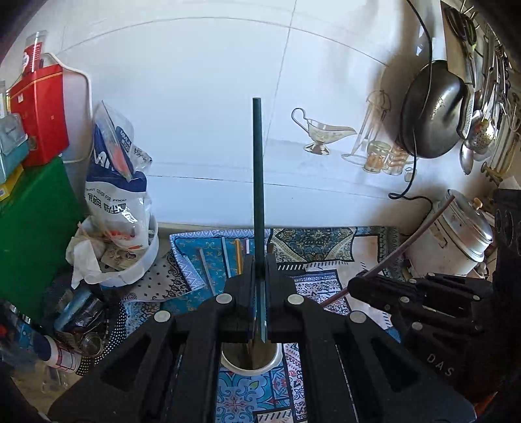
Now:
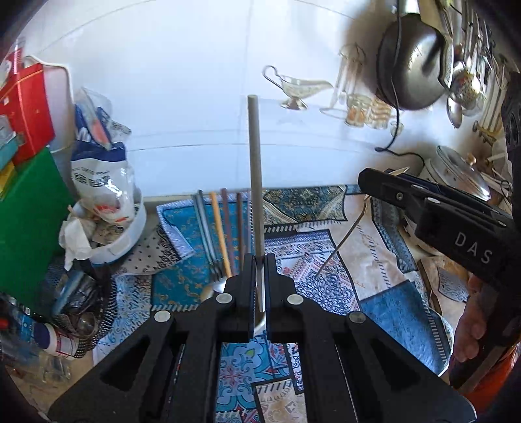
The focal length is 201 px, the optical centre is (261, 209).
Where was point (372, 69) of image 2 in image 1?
[395, 117]
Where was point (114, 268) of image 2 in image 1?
[123, 293]
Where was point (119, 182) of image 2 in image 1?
[135, 211]
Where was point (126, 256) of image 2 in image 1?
[136, 282]
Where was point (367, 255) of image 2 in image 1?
hidden
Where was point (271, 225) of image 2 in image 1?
[281, 263]
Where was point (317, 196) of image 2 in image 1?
[328, 236]
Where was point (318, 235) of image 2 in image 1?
[325, 275]
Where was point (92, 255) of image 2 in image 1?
[103, 280]
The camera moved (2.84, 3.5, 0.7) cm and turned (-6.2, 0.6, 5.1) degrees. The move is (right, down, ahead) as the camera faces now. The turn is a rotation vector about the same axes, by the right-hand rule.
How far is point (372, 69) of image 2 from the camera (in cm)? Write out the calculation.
Same point in image 1: (395, 117)
Lens distortion: too large to triangulate
Estimated depth ≈ 27.8 cm
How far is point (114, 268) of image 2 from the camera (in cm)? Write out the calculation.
Same point in image 1: (123, 293)
Lens distortion: too large to triangulate
Estimated depth ≈ 27.9 cm
